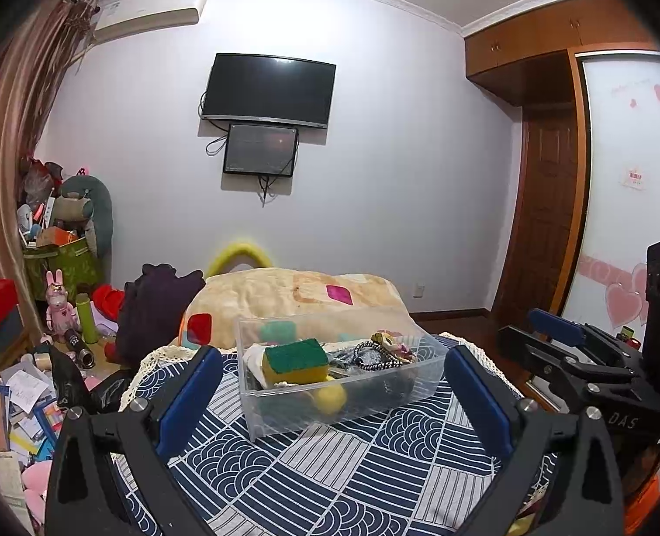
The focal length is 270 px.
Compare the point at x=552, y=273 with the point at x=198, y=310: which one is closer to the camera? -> The point at x=198, y=310.
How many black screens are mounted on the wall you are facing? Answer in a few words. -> Two screens
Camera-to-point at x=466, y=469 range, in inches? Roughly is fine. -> ~8 in.
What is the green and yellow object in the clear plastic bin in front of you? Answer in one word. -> Sponge
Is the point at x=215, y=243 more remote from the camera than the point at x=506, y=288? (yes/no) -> No.
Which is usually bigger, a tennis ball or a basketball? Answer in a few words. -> A basketball
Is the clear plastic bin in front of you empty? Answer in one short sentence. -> No, there are things inside it.
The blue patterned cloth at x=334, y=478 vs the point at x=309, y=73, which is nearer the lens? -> The blue patterned cloth at x=334, y=478.
